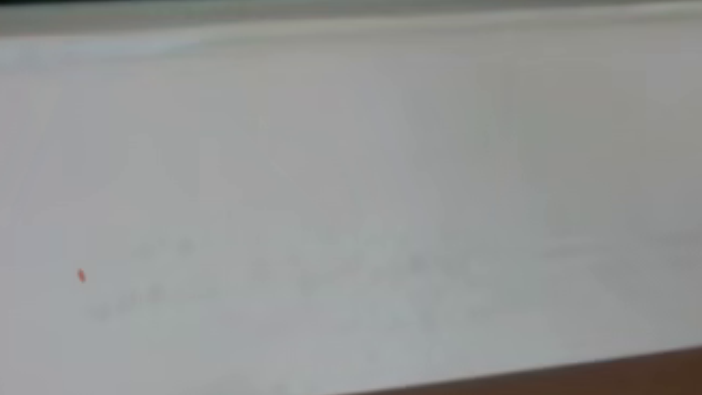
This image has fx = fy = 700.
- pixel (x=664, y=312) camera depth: 67 cm.
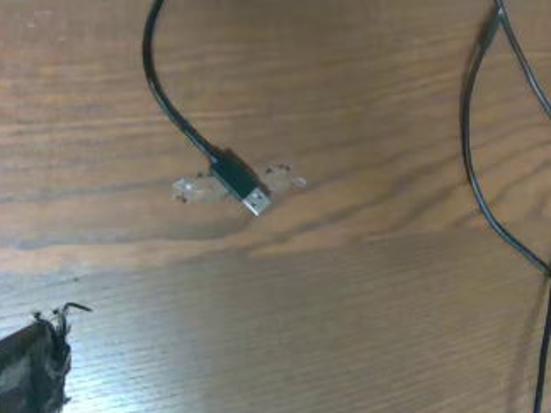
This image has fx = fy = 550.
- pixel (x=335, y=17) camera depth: 35 cm.
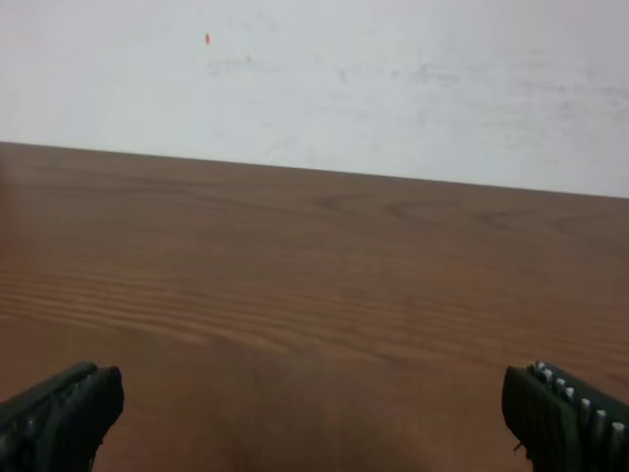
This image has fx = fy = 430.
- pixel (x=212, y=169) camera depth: 60 cm.
